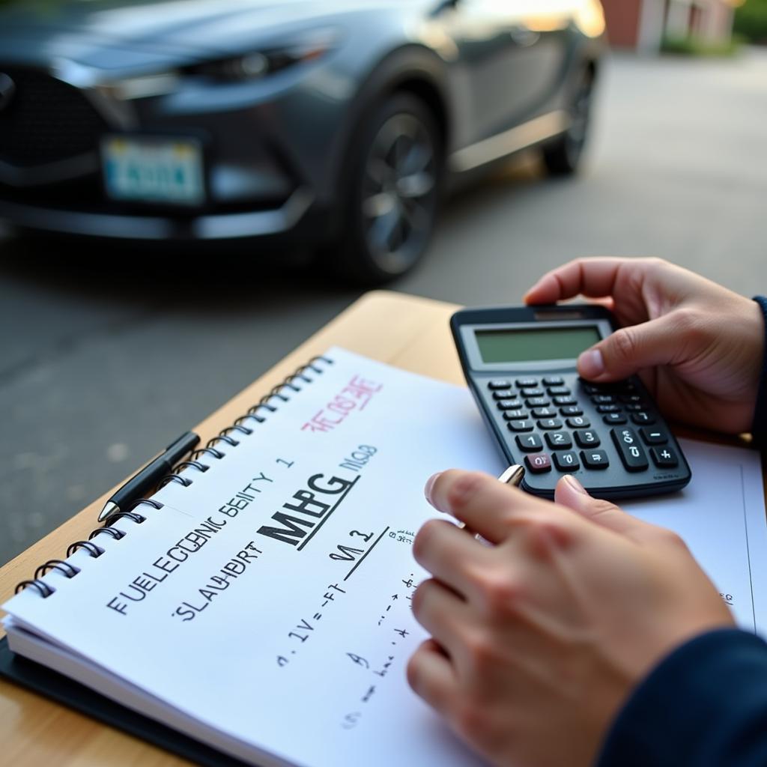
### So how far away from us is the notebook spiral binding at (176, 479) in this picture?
Estimated at 87.6 cm.

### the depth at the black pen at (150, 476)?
The depth is 88.6 cm.

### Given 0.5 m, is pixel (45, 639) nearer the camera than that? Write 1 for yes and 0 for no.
0

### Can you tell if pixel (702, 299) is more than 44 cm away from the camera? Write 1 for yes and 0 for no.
1

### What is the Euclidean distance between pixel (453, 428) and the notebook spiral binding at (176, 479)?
Estimated: 22.1 cm.

